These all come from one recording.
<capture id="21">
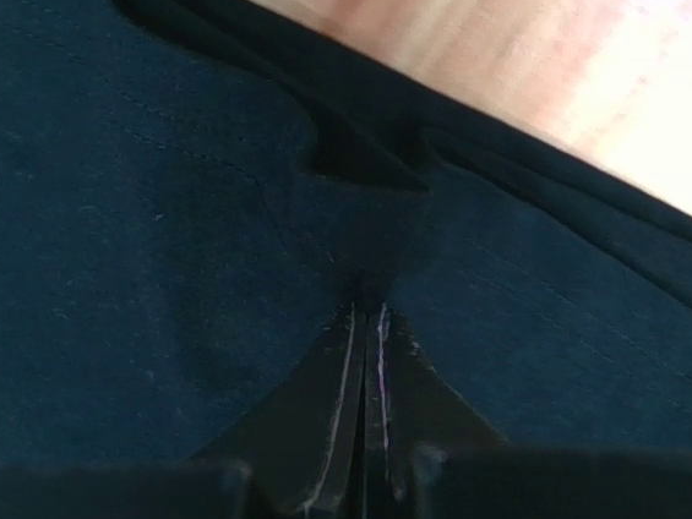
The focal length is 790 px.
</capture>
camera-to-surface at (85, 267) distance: 20.6 cm
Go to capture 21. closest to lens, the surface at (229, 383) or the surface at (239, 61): The surface at (239, 61)
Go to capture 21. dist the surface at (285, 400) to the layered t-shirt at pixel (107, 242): 11.7 cm
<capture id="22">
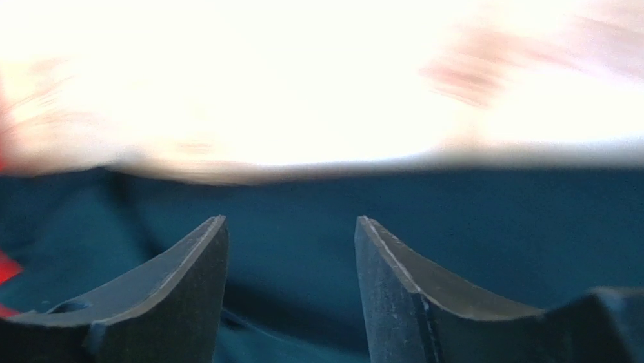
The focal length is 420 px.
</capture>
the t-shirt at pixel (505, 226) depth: 22.7 cm
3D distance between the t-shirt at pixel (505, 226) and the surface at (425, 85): 8.6 cm
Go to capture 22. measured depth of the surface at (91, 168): 35.4 cm
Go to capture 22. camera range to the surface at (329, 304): 27.8 cm
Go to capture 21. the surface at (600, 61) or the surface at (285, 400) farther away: The surface at (600, 61)
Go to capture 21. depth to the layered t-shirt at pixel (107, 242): 20.2 cm
